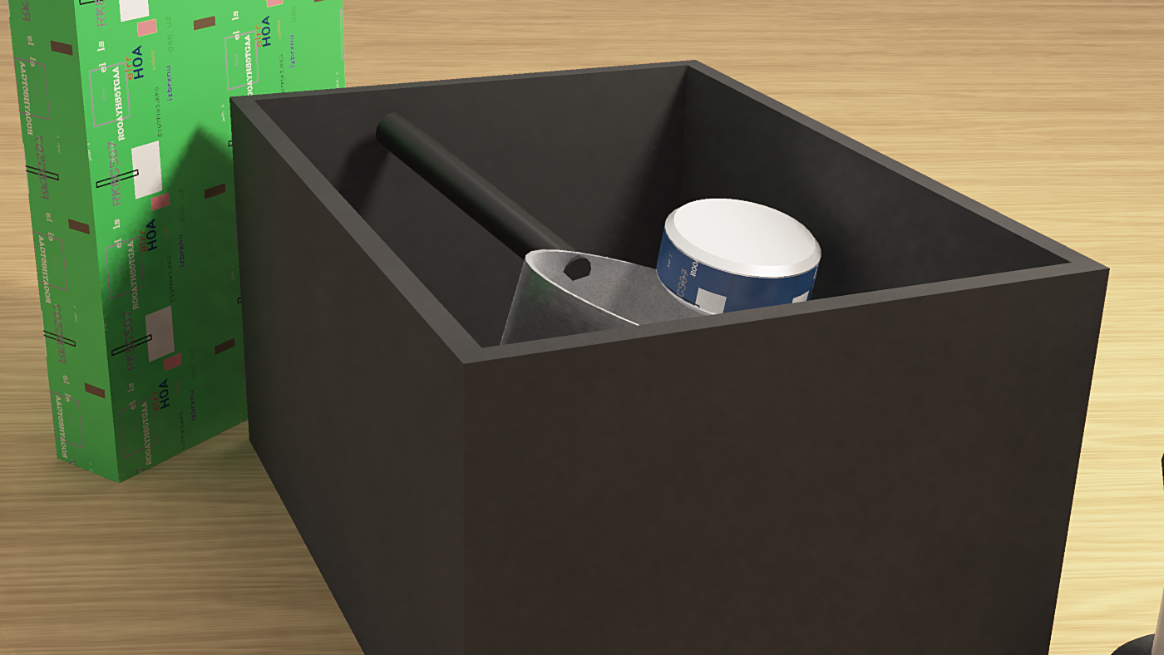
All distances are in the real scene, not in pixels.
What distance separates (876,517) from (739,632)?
7.8 cm

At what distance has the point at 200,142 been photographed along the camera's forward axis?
96.7 centimetres

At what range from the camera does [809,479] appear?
700 millimetres

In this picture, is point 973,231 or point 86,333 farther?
point 86,333

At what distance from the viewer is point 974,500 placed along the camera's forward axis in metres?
0.744

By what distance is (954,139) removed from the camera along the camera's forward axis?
5.589ft

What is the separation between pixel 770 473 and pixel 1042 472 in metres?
0.146

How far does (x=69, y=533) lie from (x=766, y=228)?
0.422m

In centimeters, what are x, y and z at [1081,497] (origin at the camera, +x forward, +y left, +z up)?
(99.3, -30.0, -10.2)

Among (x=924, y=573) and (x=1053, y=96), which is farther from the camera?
(x=1053, y=96)

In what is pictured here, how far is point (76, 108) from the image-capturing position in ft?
2.928

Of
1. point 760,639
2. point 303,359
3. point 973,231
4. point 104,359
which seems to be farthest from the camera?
point 104,359

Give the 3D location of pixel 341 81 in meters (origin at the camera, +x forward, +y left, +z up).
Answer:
(1.058, 0.154, 0.158)

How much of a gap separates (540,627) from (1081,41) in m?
1.687

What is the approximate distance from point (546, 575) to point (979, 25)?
1721mm

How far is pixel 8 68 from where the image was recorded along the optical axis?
73.62 inches

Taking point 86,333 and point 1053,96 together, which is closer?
point 86,333

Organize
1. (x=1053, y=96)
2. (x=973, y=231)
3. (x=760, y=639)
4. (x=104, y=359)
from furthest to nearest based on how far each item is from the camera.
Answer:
1. (x=1053, y=96)
2. (x=104, y=359)
3. (x=973, y=231)
4. (x=760, y=639)

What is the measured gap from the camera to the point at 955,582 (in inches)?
29.86

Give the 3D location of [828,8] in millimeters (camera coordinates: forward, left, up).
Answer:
(2290, -341, 441)

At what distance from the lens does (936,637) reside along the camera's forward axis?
0.767 metres

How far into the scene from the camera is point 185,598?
34.03 inches

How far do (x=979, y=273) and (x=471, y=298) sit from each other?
1.194 ft
